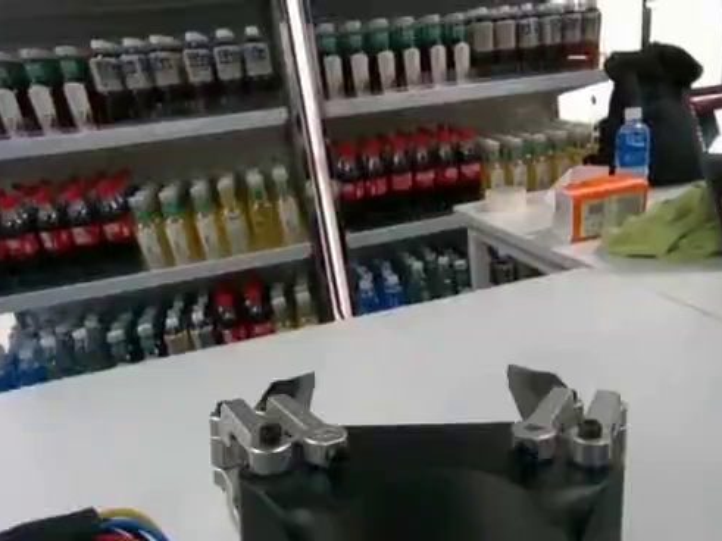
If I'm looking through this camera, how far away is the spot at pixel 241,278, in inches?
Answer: The depth is 59.2 in.
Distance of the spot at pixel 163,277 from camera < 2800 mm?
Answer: yes
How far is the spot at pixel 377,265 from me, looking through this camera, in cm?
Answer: The depth is 156.8 cm.
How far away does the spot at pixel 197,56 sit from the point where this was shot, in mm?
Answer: I'd say 1265 mm.
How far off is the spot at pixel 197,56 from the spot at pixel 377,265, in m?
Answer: Best guess: 0.759 m.
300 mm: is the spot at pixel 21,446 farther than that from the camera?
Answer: yes
